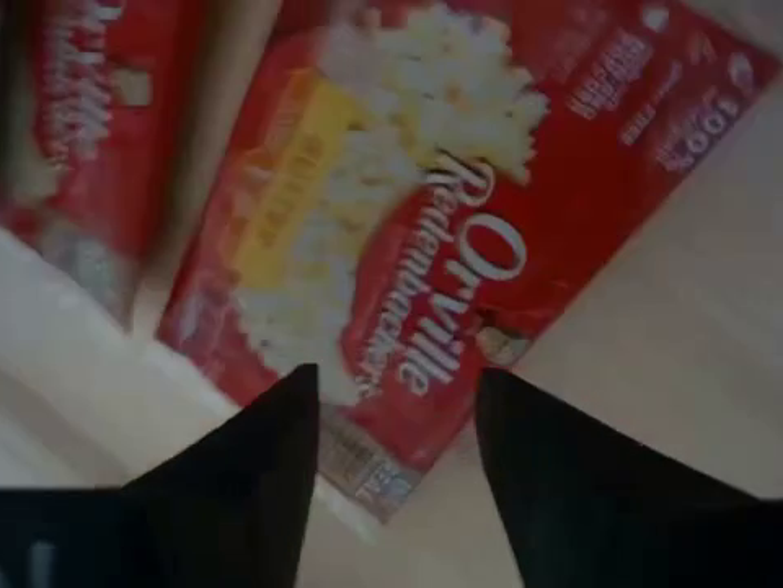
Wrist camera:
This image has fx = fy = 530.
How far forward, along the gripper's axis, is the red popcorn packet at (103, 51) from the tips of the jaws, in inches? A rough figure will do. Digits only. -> 2
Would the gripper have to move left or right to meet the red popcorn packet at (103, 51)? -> left
